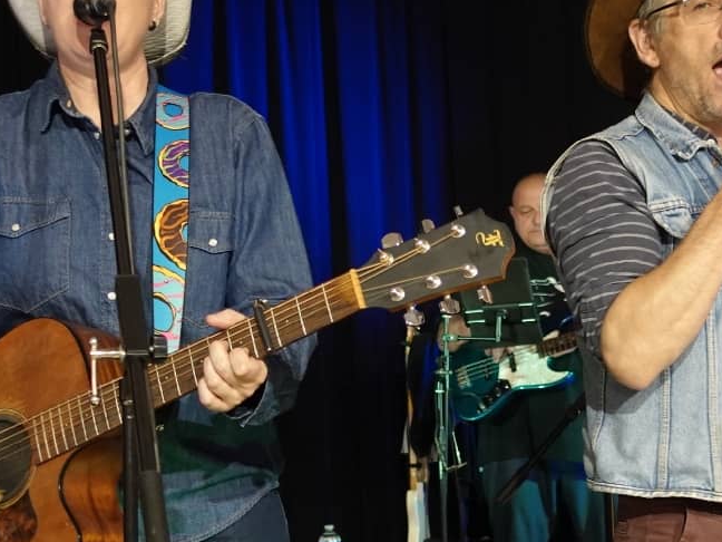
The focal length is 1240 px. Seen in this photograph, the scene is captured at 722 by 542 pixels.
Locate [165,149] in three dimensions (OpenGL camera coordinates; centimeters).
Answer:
(-39, 24, -246)

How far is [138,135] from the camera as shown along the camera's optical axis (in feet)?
8.13

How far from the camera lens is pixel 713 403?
2321 mm

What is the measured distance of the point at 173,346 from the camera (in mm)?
2337

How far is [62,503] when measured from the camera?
2.34m

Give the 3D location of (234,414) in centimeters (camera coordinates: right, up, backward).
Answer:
(-23, -25, -222)

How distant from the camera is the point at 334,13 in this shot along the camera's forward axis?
7592 mm

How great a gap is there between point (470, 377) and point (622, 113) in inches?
110

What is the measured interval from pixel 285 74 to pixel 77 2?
536 cm

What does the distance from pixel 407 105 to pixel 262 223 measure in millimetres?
5397

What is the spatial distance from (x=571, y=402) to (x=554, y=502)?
572 mm

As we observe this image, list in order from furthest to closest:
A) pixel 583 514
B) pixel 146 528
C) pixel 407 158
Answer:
1. pixel 407 158
2. pixel 583 514
3. pixel 146 528

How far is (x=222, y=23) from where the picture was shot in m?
7.32

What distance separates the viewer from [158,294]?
93.0 inches

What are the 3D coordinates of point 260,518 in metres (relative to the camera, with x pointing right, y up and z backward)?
(-0.19, -0.46, -2.34)

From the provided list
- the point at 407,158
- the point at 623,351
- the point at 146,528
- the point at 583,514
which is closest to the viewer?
the point at 146,528

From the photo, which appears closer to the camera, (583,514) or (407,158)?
(583,514)

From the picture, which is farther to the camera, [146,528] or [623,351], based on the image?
[623,351]

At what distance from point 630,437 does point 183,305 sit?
89 cm

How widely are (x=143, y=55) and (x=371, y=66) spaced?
518 cm

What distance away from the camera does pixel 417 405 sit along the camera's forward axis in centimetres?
686

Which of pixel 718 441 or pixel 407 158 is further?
pixel 407 158

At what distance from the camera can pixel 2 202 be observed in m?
2.47
